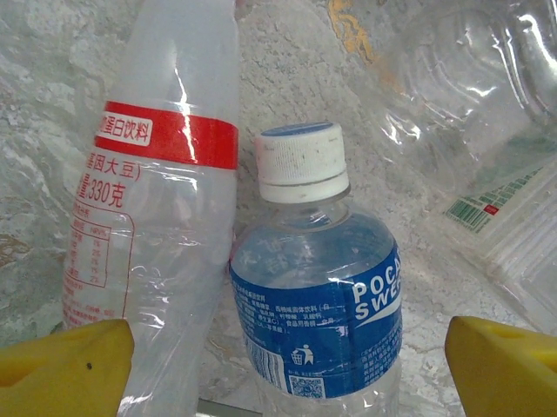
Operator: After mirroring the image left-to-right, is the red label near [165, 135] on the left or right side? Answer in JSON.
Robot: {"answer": "right"}
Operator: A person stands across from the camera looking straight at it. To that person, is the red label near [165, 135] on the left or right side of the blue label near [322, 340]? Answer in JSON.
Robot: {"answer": "right"}
